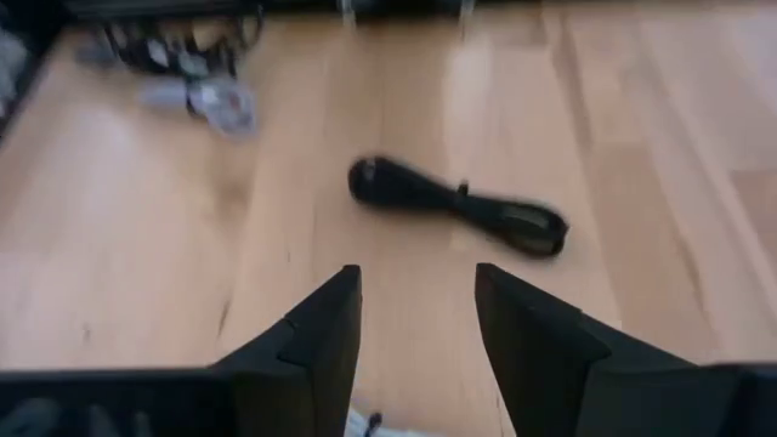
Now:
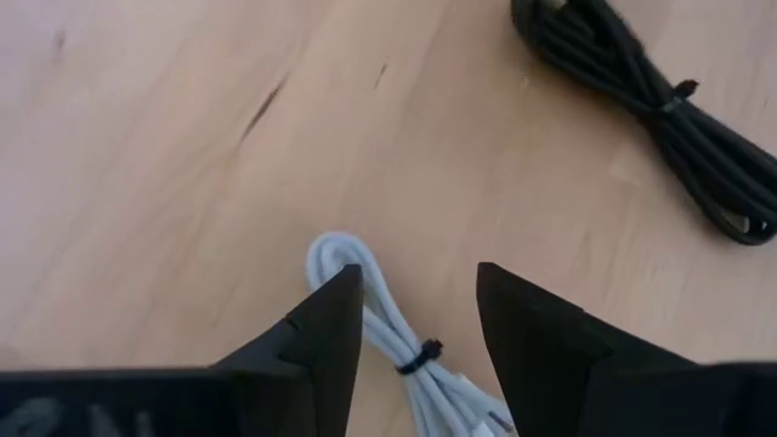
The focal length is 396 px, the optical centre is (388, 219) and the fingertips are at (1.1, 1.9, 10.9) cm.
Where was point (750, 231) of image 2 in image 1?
[554, 247]
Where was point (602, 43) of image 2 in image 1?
[405, 184]
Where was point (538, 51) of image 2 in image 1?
[373, 204]
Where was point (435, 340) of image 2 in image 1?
[377, 412]
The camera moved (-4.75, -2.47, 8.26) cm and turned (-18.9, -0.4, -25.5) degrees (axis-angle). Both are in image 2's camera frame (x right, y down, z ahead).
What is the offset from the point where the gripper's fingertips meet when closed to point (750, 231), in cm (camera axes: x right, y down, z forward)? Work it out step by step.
In image 1: (554, 247)
Lens distortion: small
Without the rotation = (554, 247) rotated by (18.9, 0.4, 25.5) degrees = (558, 190)
Disparity in x = 558 - 750 = -192 px
Pixels from centre = 558 - 388 = 170 px
Depth = (focal length * move right - pixels from centre * move ahead) / disparity = (396 * (-4.75) - 170 * 8.26) / (-192) = (-1881 - 1404.2) / (-192) = -3285.2 / (-192) = 17.1 cm
Right of the camera ≈ 15.9 cm
Down from the camera ≈ 0.5 cm
From the fingertips = (right, down, depth) - fingertips = (15.9, 0.5, 17.1) - (1.1, 1.9, 10.9) = (14.8, -1.4, 6.2) cm
Between the fingers? no
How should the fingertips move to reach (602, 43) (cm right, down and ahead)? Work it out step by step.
In image 1: (405, 184)
Lens distortion: small
Without the rotation = (405, 184) rotated by (18.9, 0.4, 25.5) degrees = (454, 61)
Disparity in x = 454 - 602 = -148 px
Pixels from centre = 454 - 388 = 66 px
Depth = (focal length * move right - pixels from centre * move ahead) / disparity = (396 * (-4.75) - 66 * 8.26) / (-148) = (-1881 - 545.16) / (-148) = -2426.16 / (-148) = 16.4 cm
Right of the camera ≈ 9.0 cm
Down from the camera ≈ -7.4 cm
From the fingertips = (right, down, depth) - fingertips = (9.0, -7.4, 16.4) - (1.1, 1.9, 10.9) = (7.9, -9.3, 5.5) cm
Between the fingers? no
